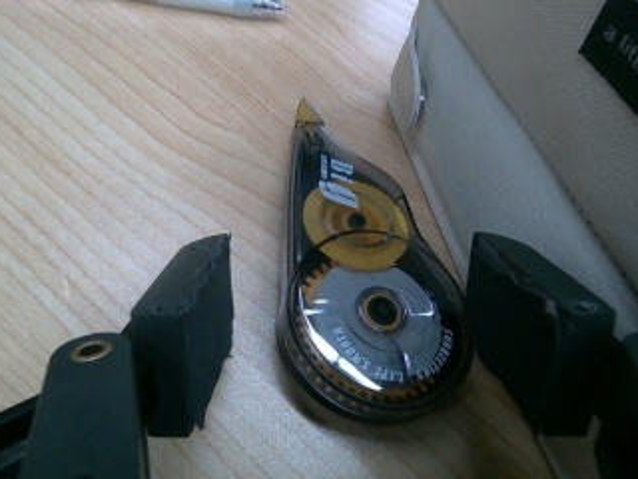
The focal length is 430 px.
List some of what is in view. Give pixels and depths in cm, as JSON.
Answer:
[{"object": "correction tape dispenser", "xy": [361, 300], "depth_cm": 9.2}, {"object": "pouch", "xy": [569, 188], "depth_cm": 9.1}]

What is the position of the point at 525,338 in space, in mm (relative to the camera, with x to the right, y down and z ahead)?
(35, 17, 74)

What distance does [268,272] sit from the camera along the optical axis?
122 mm

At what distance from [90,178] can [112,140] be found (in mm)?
17

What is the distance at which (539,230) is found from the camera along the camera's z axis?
0.281 feet

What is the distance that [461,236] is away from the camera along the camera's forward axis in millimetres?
132

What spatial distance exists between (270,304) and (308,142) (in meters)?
0.048

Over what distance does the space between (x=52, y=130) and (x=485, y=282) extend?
0.434ft

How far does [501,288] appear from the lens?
0.081m

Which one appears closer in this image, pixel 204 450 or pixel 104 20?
pixel 204 450

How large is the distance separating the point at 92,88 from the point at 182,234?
68 millimetres

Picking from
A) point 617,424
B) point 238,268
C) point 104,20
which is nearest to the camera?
point 617,424

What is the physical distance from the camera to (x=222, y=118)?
15.3 centimetres

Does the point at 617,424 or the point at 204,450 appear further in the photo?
the point at 204,450

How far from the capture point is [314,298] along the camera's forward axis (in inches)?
3.57

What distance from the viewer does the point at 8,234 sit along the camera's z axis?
0.111 m

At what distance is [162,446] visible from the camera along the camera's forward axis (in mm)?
92

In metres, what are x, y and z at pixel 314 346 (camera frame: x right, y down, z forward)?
(-0.001, 0.024, 0.098)
